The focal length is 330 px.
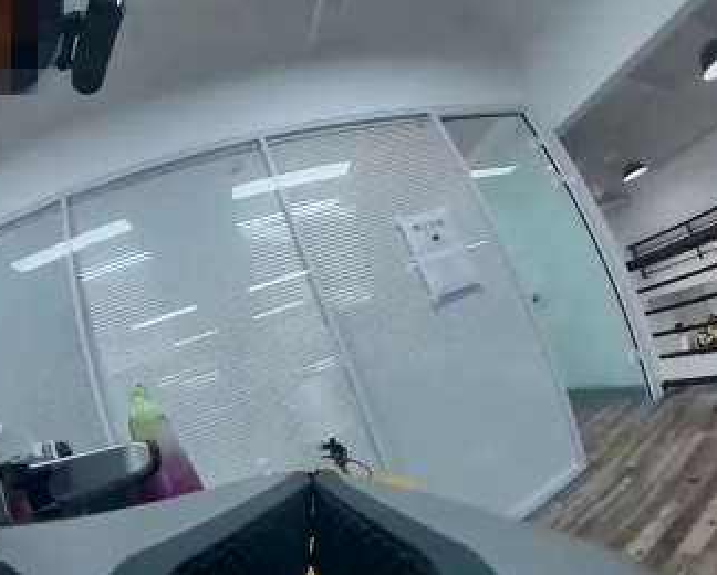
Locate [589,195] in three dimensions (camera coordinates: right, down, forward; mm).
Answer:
(1682, -677, 2208)

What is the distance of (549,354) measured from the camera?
1.744 meters

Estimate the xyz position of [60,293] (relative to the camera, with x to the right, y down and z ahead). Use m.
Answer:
(-1.356, 0.004, 1.199)

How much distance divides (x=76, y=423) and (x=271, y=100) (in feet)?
6.371

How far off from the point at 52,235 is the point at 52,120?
0.772 metres

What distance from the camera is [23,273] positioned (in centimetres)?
116.4

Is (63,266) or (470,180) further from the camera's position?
(470,180)

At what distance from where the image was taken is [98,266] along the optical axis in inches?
50.81

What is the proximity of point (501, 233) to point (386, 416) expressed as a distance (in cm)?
120.9

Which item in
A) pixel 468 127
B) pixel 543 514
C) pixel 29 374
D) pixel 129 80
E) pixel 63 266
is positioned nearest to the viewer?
pixel 29 374

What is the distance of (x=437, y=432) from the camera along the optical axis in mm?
1488

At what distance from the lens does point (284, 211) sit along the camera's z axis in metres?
1.610

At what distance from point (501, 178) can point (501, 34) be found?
4.931 ft

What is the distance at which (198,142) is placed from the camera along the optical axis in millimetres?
1584

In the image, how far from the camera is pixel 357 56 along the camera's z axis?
6.739 feet

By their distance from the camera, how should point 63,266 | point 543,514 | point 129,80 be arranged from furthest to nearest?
1. point 129,80
2. point 543,514
3. point 63,266

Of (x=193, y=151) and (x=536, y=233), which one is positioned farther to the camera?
(x=536, y=233)

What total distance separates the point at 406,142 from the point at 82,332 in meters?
1.965

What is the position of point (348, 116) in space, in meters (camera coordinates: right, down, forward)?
(-0.043, -0.991, 1.844)

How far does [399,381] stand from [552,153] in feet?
6.669

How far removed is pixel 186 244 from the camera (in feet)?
4.708

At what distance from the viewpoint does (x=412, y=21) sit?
7.300 ft

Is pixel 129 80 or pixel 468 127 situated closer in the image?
pixel 129 80
